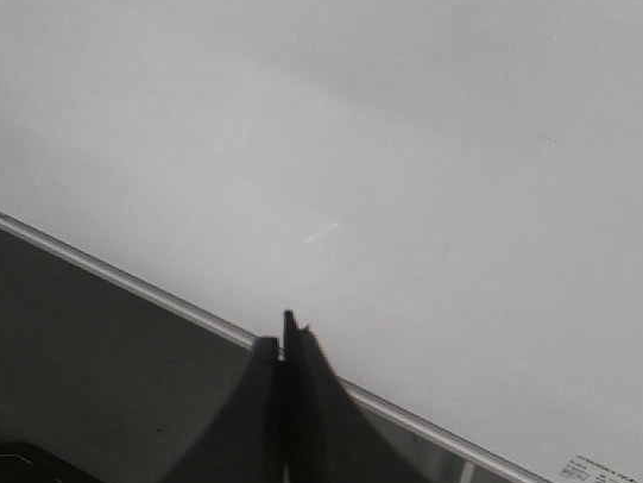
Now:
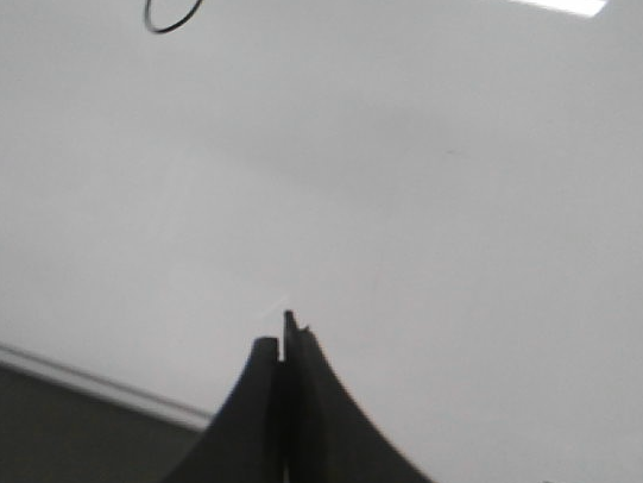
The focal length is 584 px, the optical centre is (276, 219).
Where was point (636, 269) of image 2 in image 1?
out of view
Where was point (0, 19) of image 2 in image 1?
out of view
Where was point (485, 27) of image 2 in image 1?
[616, 15]
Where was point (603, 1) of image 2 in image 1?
out of view
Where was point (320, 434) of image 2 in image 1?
on the gripper
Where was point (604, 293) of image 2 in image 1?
out of view
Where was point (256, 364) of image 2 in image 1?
on the gripper
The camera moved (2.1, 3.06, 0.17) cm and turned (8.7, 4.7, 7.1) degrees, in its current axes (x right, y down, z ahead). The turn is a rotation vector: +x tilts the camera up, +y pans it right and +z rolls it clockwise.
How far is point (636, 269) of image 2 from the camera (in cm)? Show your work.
Same point in image 1: out of view, so can't triangulate
Depth by eye ≈ 35.5 cm
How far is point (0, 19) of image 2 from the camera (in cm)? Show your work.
Same point in image 1: out of view, so can't triangulate
Depth by eye ≈ 38.6 cm
